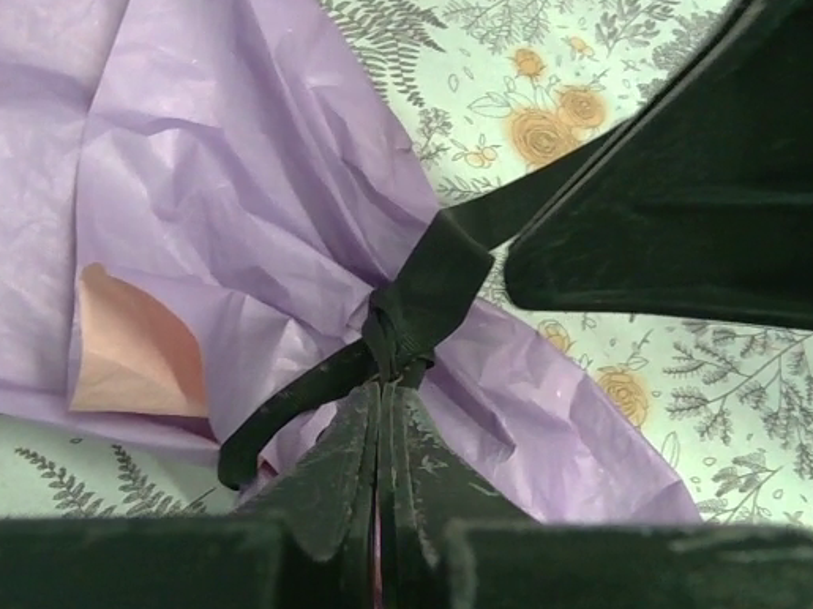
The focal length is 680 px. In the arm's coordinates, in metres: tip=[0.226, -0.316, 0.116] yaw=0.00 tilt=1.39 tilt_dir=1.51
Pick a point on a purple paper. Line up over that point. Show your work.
Purple paper: at (19, 114)
Spot straight below the gripper: (297, 510)
Offset right in the picture ≈ -0.109 m
Offset up in the picture ≈ 0.107 m
Picture right, in the arm's axes = (cos(yaw), sin(yaw)) = (cos(0.00), sin(0.00)) = (1.000, 0.000)
Picture up, in the arm's axes = (-sin(yaw), cos(yaw)) = (0.000, 1.000)
Move = offset right × picture right + offset up × picture up = -0.109 × (1.000, 0.000) + 0.107 × (0.000, 1.000) = (-0.109, 0.107) m
New position = tip + move = (0.226, -0.316) + (-0.109, 0.107) = (0.117, -0.209) m
Length of the move = √((-0.109)² + 0.107²) = 0.153 m
Lined up already (within 0.02 m)? 0.153 ≥ 0.02, so no
